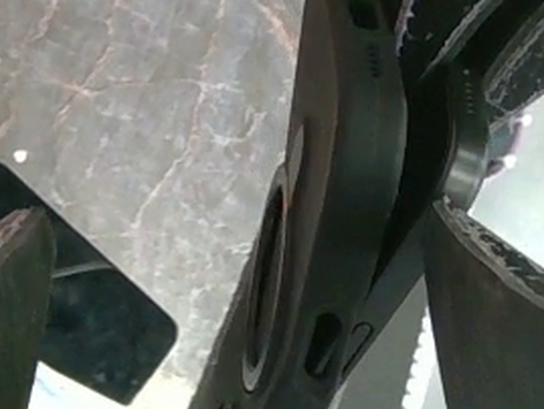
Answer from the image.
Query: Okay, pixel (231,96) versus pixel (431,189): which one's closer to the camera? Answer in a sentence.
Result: Pixel (431,189) sits closer.
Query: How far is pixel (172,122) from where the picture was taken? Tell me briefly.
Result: Looks like 53.9 cm.
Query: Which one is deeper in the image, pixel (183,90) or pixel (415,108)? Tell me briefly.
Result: Pixel (183,90).
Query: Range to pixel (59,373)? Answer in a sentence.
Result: It's 46.3 cm away.
